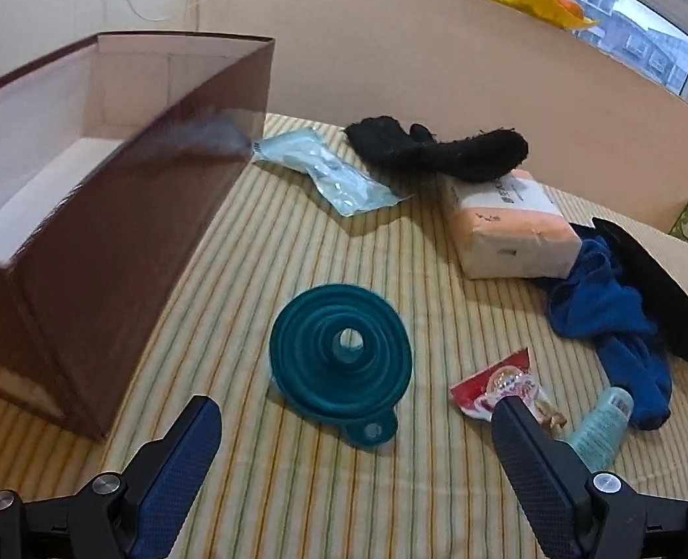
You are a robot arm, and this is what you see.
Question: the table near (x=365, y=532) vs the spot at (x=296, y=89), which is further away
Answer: The spot at (x=296, y=89)

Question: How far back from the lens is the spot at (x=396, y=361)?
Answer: 16.8cm

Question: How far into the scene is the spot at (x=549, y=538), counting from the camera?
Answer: 6.5cm

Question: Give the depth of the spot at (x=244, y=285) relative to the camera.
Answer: 22.6cm

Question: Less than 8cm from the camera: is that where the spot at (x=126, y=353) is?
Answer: No

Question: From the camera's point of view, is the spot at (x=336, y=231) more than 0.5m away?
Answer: No

